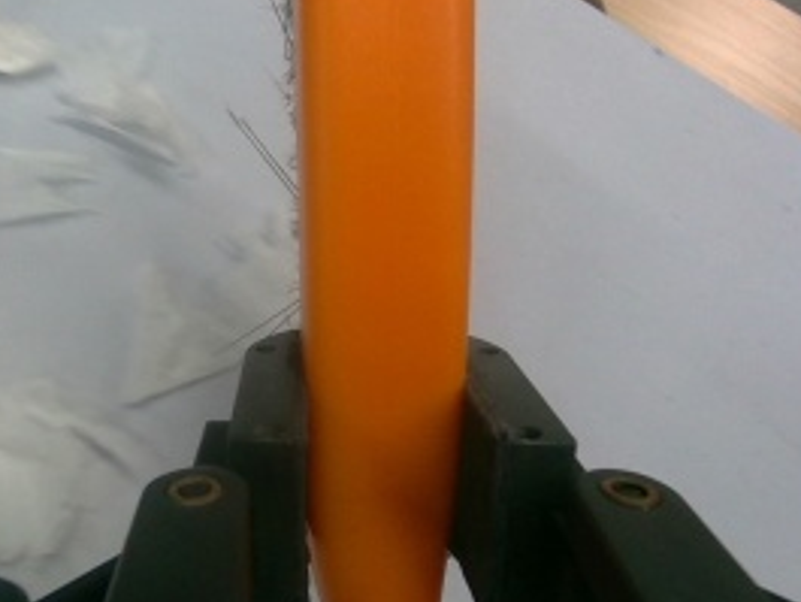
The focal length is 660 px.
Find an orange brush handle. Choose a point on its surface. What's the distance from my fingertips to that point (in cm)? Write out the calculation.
Where the fingertips would meet: at (365, 388), depth ≈ 11.2 cm
Orange brush handle: at (388, 37), depth ≈ 7.5 cm
Ahead = object depth - fingertip depth = 7.5 - 11.2 = -3.7 cm
Right of the fingertips ≈ 0.0 cm
Down from the fingertips ≈ -4.2 cm
Total distance = sqrt(ahead^2 + right^2 + down^2) = sqrt((-3.7)^2 + 0.0^2 + (-4.2)^2) = 5.6 cm
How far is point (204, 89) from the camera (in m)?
0.24
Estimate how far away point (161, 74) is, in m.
0.24
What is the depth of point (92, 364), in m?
0.20
